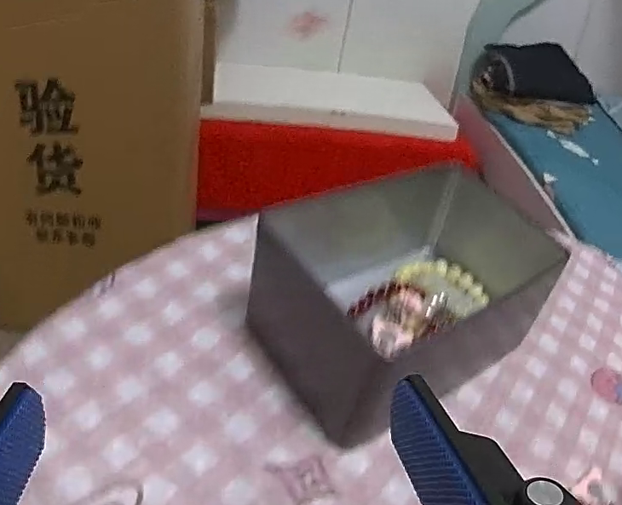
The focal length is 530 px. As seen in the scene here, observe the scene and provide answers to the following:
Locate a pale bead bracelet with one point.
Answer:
(447, 278)

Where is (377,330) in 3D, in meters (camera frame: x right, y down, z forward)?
(0.036, 0.041, 0.276)

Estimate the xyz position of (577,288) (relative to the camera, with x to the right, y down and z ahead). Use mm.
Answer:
(196, 25, 350)

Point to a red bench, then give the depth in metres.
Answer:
(307, 159), 1.280 metres

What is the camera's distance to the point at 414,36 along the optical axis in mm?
1470

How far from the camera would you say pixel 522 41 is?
1484mm

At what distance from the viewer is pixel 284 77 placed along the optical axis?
141.6 centimetres

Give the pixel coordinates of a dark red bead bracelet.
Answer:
(371, 300)

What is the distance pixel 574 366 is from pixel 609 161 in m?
1.255

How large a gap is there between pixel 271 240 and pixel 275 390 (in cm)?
7.3

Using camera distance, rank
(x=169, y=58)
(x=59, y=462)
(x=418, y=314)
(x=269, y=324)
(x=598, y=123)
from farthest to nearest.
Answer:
1. (x=598, y=123)
2. (x=169, y=58)
3. (x=418, y=314)
4. (x=269, y=324)
5. (x=59, y=462)

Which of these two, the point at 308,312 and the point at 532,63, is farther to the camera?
the point at 532,63

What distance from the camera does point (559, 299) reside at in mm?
336

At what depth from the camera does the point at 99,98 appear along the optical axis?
2.474ft

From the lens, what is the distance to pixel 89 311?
260 millimetres

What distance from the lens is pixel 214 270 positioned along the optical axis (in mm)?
303

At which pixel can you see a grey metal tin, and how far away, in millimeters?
(307, 304), 217 millimeters

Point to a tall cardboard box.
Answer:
(68, 117)

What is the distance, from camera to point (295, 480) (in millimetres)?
210

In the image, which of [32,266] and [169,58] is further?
[32,266]

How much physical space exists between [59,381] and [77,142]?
68.1 centimetres

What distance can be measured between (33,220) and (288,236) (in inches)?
31.94
